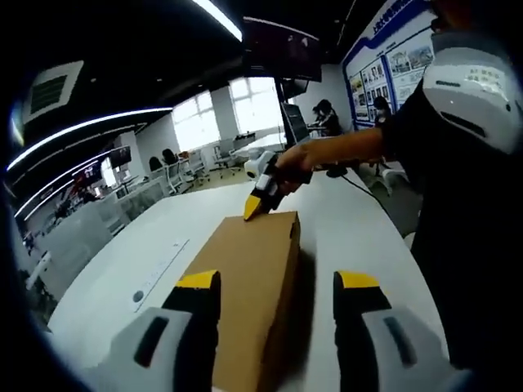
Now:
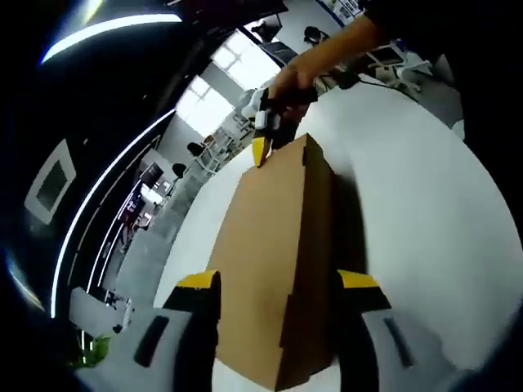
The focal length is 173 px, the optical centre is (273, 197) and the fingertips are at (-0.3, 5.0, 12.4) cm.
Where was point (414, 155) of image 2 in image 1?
[367, 252]
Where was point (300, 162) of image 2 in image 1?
[288, 234]
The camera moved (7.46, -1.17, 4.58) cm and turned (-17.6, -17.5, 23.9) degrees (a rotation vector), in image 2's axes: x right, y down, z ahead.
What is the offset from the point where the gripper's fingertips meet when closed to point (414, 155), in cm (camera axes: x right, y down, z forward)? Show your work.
Same point in image 1: (367, 252)
Lens distortion: too large to triangulate
Depth ≈ 18.3 cm
Right of the camera ≈ 20.6 cm
Down from the camera ≈ -6.2 cm
From the fingertips = (right, down, depth) - fingertips = (20.6, -6.2, 18.3) - (-0.3, 5.0, 12.4) = (20.9, -11.2, 5.9) cm
Between the fingers? no
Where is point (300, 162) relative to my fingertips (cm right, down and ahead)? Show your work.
Same point in image 1: (288, 234)
Lens distortion: small
With the camera's turn undone = (288, 234) rotated by (17.6, 17.5, -23.9) degrees = (347, 161)
Parallax in x = 347 - 300 = 47 px
Pixels from centre = 347 - 273 = 74 px
Depth = (focal length × move right - pixels from centre × move ahead) / parallax = (173 × 7.46 - 74 × 4.58) / 47 = (1290.58 - 338.92) / 47 = 951.66 / 47 = 20.2 cm
Right of the camera ≈ 3.2 cm
Down from the camera ≈ -4.3 cm
From the fingertips = (right, down, depth) - fingertips = (3.2, -4.3, 20.2) - (-0.3, 5.0, 12.4) = (3.5, -9.3, 7.8) cm
Between the fingers? no
